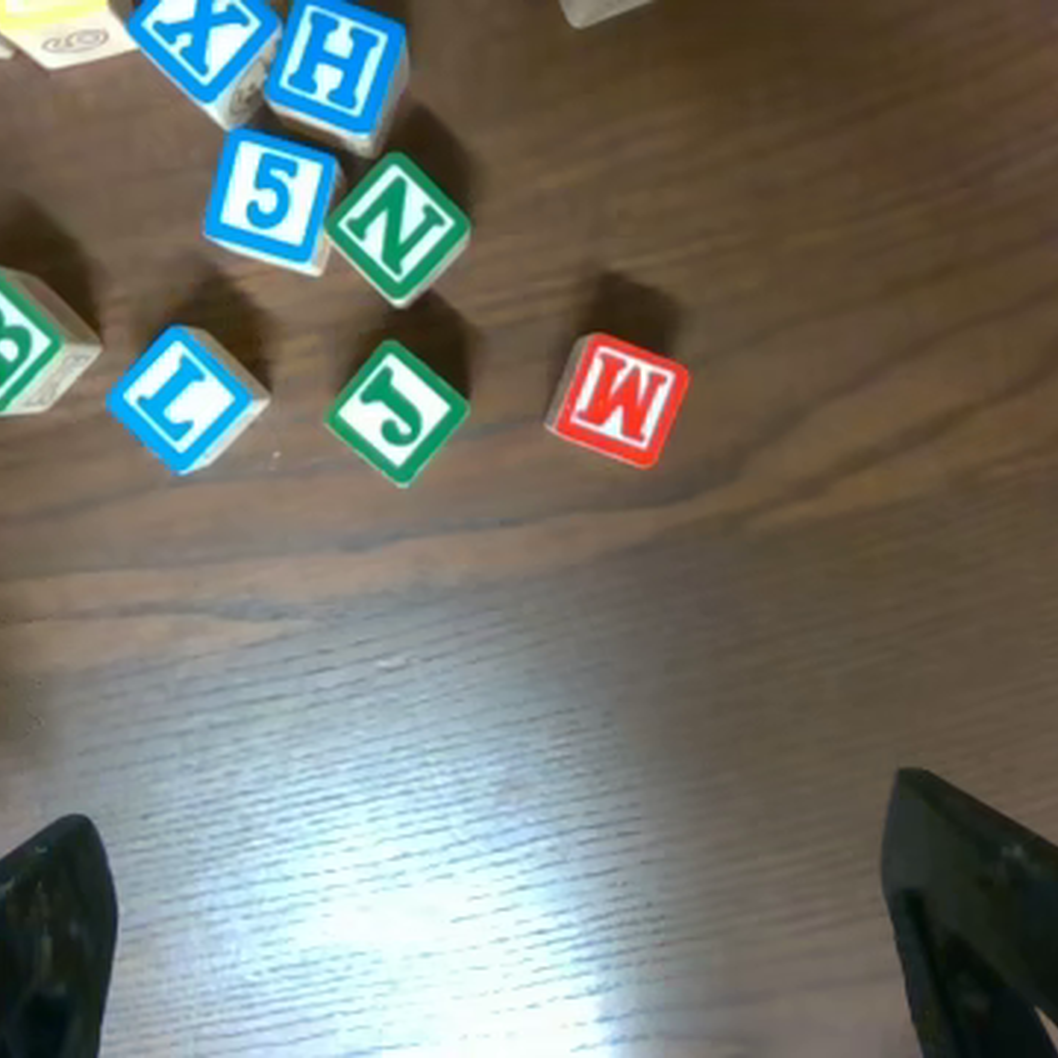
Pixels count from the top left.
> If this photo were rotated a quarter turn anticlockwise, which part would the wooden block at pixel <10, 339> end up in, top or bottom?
bottom
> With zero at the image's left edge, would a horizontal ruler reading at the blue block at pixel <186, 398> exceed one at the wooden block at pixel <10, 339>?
yes
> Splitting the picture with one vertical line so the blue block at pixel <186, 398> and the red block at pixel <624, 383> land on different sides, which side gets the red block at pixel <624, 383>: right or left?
right
